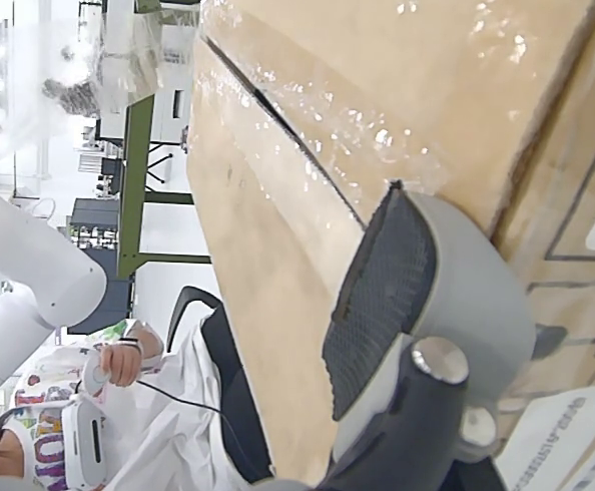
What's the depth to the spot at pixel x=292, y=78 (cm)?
Its depth is about 17.5 cm.
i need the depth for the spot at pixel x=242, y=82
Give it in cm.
I'd estimate 23.6 cm.
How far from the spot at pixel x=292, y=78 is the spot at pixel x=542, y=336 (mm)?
They're about 112 mm apart.
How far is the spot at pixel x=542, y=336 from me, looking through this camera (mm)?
114 mm or so.
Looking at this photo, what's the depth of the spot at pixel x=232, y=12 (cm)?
Roughly 24.2 cm from the viewpoint.
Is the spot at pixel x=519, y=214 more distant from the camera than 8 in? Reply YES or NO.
NO
